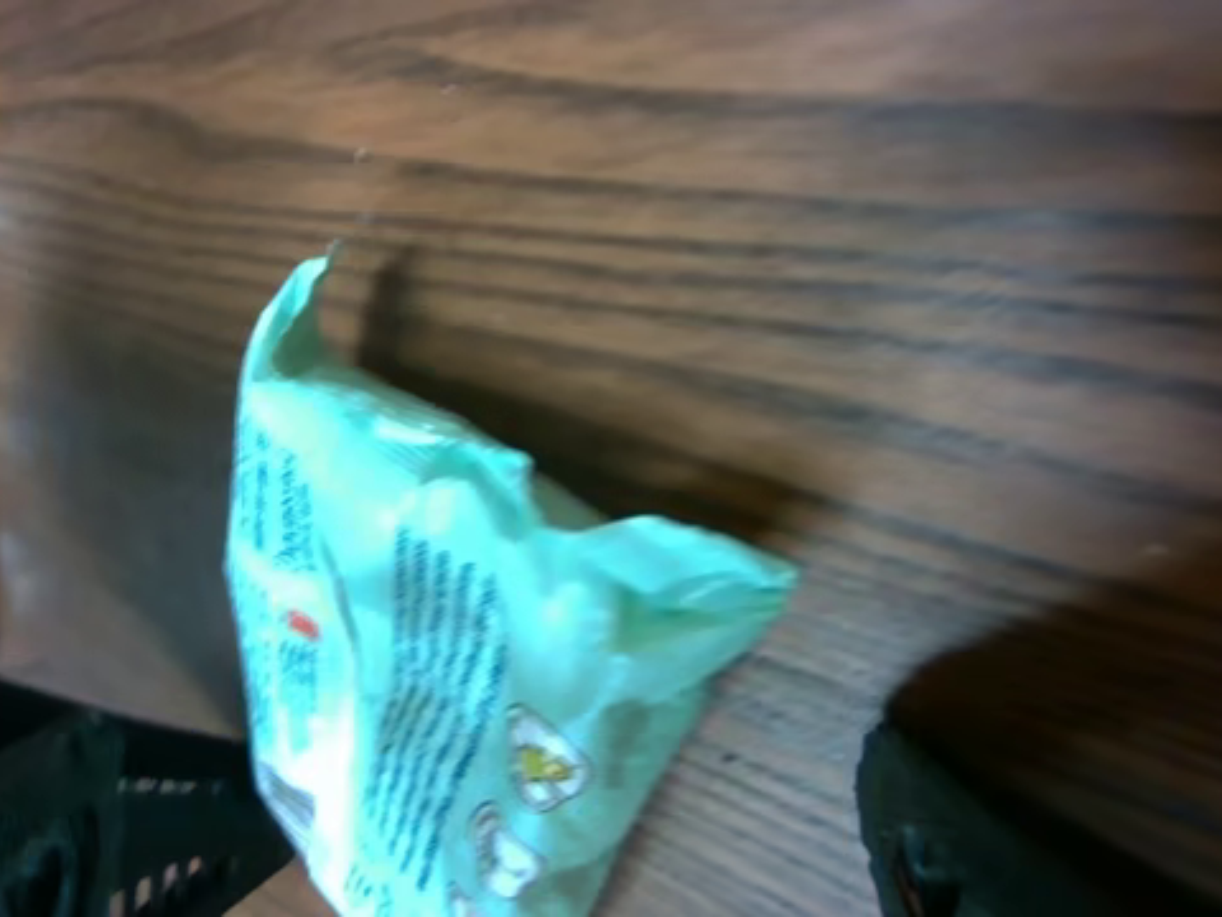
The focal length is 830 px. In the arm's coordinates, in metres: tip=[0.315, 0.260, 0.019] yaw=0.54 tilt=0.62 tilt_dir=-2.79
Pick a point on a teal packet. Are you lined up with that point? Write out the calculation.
Teal packet: at (492, 635)
Going straight down, the gripper lands at: (524, 743)
Gap right in the image ≈ -0.005 m
Gap up in the image ≈ 0.013 m
Image right, in the arm's axes = (cos(yaw), sin(yaw)) = (cos(0.54), sin(0.54)) = (0.858, 0.514)
Image up, in the arm's axes = (-sin(yaw), cos(yaw)) = (-0.514, 0.858)
Move = gap right · image right + gap up · image up = -0.005 · (0.858, 0.514) + 0.013 · (-0.514, 0.858) = (-0.011, 0.009) m
Target = tip + move = (0.315, 0.260) + (-0.011, 0.009) = (0.304, 0.269) m
Distance to move = √((-0.011)² + 0.009²) = 0.014 m
Lined up (within 0.02 m)? 0.014 < 0.02, so yes
